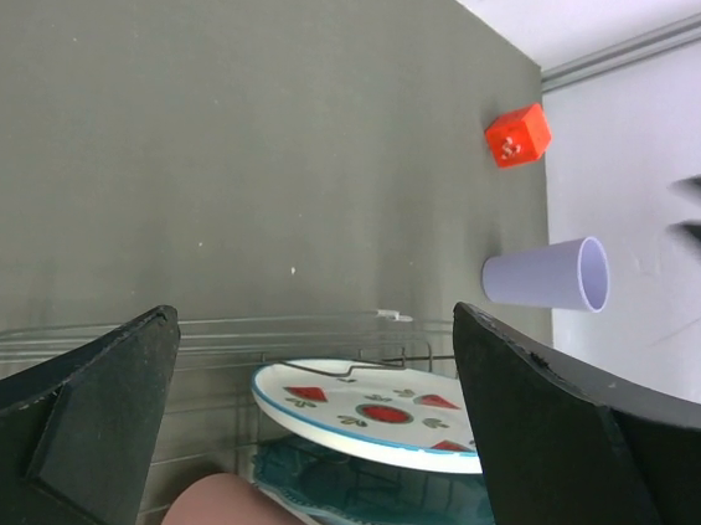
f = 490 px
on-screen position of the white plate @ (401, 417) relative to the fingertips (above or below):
below
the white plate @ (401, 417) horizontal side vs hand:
right
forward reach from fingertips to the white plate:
4.9 centimeters
